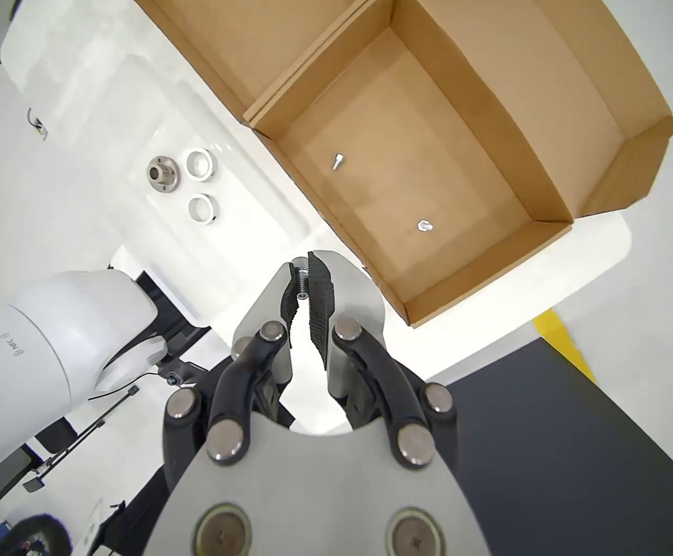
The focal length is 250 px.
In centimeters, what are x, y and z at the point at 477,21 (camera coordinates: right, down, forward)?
(15.9, -25.7, 24.1)

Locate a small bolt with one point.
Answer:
(299, 277)

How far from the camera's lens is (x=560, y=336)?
968 mm

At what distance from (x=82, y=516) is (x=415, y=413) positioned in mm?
4000

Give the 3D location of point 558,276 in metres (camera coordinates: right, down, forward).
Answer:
(0.319, 0.013, 0.327)

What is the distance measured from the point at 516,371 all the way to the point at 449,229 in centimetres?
88.2

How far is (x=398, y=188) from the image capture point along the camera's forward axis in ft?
1.106

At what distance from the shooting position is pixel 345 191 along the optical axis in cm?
35.0

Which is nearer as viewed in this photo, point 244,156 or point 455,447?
point 455,447

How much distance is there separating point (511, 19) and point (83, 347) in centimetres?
75.1

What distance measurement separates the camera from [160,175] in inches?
14.88

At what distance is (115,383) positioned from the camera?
462 millimetres

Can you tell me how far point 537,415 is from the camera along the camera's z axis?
71.4cm

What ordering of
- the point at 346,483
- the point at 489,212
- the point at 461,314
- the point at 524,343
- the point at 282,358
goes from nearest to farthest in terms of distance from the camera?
the point at 346,483 → the point at 282,358 → the point at 489,212 → the point at 461,314 → the point at 524,343

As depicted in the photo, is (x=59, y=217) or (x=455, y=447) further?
(x=59, y=217)

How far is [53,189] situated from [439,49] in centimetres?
184.8

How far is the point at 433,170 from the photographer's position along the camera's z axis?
0.324m

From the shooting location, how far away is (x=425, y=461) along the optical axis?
0.052 meters
